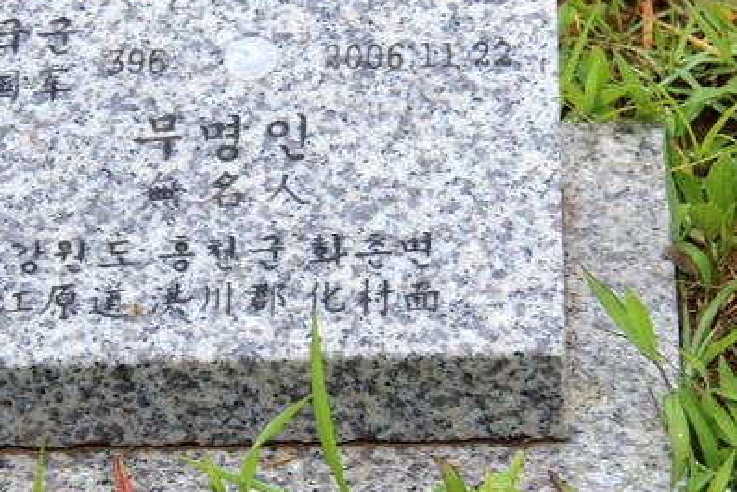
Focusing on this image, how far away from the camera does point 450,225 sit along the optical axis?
8.17 feet

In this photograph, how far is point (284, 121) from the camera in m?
2.57

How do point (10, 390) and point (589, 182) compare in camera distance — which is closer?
point (10, 390)

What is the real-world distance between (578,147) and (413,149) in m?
0.53

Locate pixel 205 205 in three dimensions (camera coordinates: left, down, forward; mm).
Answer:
(218, -54, 2515)

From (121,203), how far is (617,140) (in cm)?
88

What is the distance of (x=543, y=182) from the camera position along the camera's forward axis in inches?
99.2

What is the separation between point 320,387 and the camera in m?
2.39

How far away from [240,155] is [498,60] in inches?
14.9

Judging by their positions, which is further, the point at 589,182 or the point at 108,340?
the point at 589,182

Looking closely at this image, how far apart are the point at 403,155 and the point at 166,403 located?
18.1 inches

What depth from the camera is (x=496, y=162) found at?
253 cm

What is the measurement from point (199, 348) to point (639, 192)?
0.83 metres

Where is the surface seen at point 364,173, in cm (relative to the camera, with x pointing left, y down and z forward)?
(1, -10, 253)

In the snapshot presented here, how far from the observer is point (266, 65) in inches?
103

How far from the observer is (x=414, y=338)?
2428 mm

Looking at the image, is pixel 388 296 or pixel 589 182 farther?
pixel 589 182

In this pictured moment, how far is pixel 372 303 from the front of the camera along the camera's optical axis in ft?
8.04

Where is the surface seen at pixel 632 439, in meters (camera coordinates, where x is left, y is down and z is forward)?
(-0.36, 0.26, 2.60)

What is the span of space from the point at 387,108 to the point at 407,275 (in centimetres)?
25

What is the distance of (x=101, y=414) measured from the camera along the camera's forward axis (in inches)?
99.2
